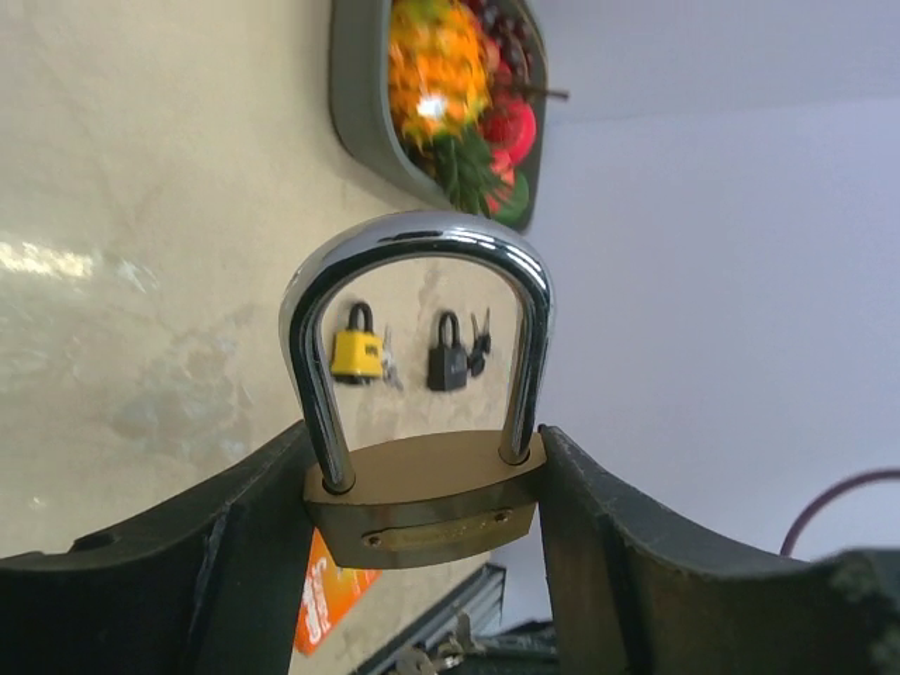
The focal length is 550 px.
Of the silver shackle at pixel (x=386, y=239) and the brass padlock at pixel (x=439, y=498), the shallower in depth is the silver shackle.
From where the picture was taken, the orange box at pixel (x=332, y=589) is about 44 cm away.
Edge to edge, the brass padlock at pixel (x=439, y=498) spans 4 cm.
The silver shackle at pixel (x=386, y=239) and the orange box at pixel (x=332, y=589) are 44 cm apart.
